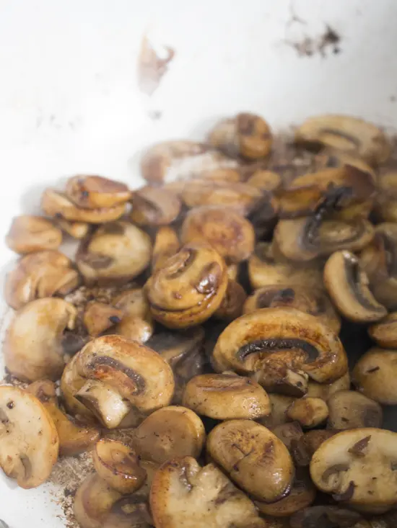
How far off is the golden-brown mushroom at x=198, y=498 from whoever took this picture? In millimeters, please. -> The depth is 224 mm.
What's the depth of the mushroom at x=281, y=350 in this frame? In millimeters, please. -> I'd estimate 250 mm.
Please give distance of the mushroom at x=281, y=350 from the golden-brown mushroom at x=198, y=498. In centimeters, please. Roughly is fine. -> Just about 5 cm.
